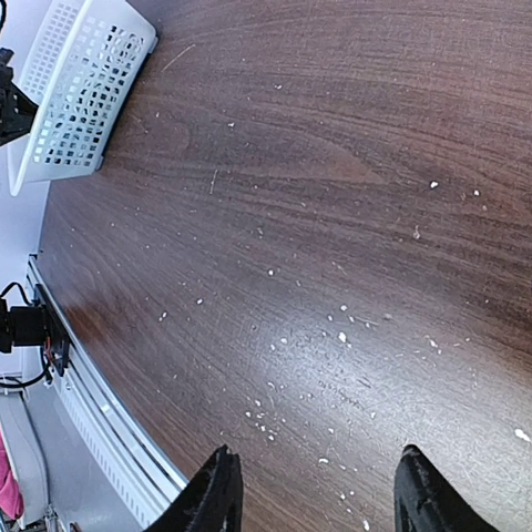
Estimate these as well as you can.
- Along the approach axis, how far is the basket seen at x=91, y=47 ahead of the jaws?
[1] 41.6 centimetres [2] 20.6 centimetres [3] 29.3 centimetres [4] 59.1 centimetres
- 3
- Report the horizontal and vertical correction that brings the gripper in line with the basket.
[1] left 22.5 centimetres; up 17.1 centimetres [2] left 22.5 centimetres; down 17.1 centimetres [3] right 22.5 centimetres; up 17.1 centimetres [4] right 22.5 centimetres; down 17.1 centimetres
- 1
